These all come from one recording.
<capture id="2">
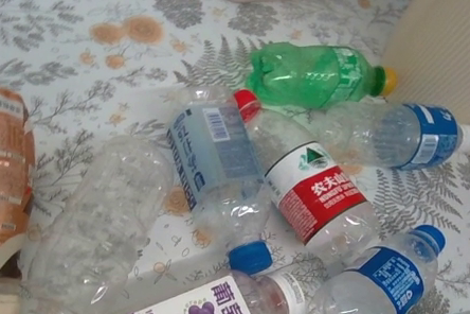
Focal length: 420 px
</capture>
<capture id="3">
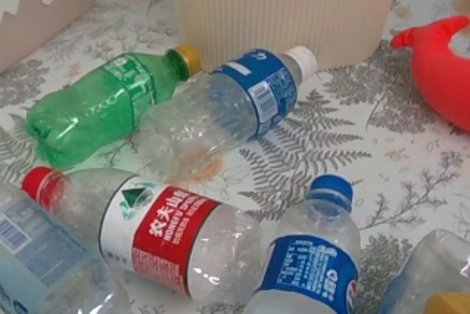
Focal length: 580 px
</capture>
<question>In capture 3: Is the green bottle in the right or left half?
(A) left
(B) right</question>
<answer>A</answer>
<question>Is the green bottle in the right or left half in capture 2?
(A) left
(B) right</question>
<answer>B</answer>
